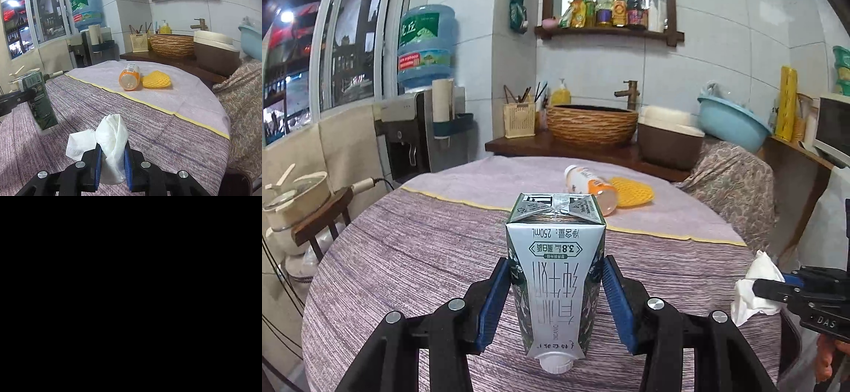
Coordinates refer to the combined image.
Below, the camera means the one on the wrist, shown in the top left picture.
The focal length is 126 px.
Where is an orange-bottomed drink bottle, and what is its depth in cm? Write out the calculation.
Location: (129, 77)
Edges: (121, 72), (140, 82)
Size in the image = sqrt((140 - 121)^2 + (82 - 72)^2) = 21 px
Real size: about 5.9 cm
Depth = focal length * real size / size in the image = 126 * 5.9 / 21 = 35.4 cm
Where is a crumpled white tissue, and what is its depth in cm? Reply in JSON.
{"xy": [112, 140], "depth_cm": 10.6}
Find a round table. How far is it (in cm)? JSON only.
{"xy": [183, 140], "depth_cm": 19.1}
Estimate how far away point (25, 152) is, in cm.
22.5
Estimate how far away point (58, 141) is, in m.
0.246
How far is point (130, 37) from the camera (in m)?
0.907
